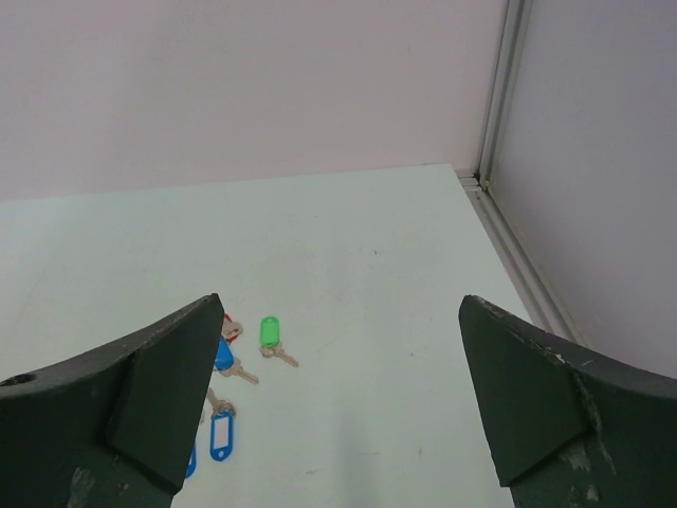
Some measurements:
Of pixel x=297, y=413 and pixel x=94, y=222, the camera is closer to pixel x=297, y=413.
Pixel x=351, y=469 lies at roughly 0.380 m from the camera.
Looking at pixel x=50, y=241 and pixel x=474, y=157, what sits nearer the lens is pixel x=50, y=241.
